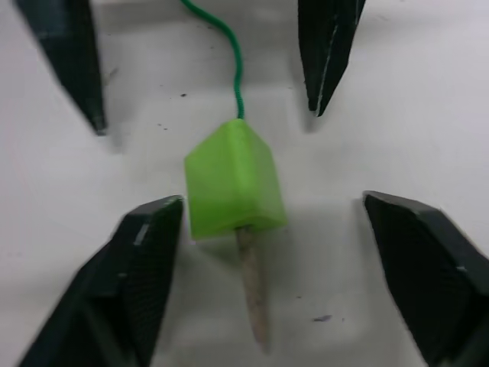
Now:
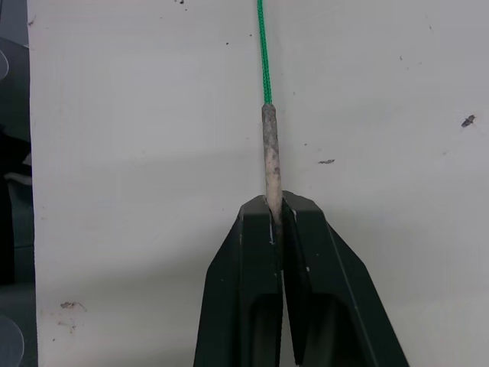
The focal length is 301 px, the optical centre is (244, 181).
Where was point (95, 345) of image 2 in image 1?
out of view
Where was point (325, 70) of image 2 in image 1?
[325, 151]
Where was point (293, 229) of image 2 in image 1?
on the gripper
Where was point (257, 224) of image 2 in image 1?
on the gripper
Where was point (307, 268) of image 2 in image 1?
on the gripper
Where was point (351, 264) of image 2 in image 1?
on the gripper
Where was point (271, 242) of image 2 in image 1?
on the gripper
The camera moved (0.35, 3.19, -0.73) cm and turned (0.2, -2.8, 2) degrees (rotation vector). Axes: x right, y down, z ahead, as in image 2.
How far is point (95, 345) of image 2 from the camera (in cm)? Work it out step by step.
In image 1: out of view, so can't triangulate
Estimated depth ≈ 9.9 cm
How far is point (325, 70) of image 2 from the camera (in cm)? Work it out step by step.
In image 1: (325, 151)
Lens distortion: small
Corrected for the turn = (325, 151) rotated by (-0.2, 2.8, -2) degrees = (340, 149)
Shift in y = 149 - 70 = 79 px
Pixels from centre = 149 - 181 = -32 px
Depth = (focal length × move down - pixels from centre × move ahead) / shift = (301 × 3.19 - (-32) × (-0.73)) / 79 = (960.19 - 23.36) / 79 = 936.83 / 79 = 11.9 cm
